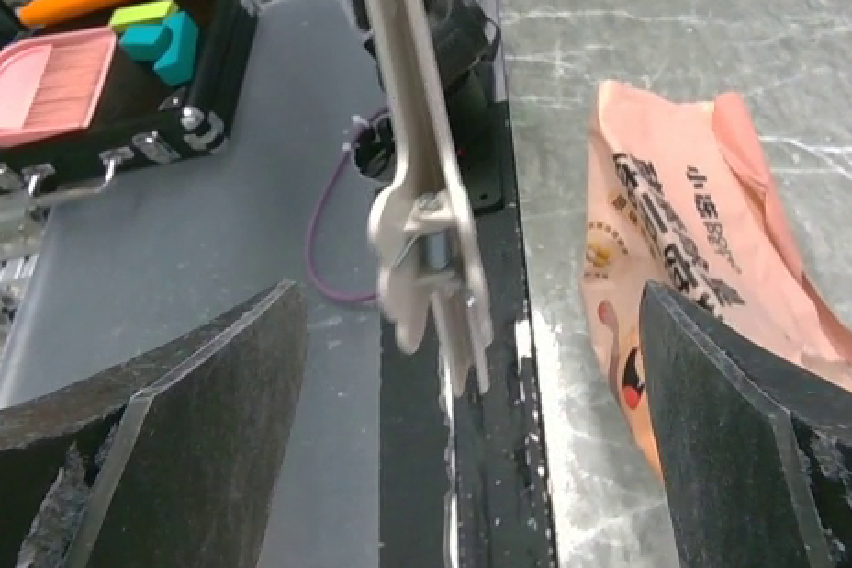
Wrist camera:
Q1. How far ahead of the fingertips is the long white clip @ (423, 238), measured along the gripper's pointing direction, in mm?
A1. It's 6 millimetres.

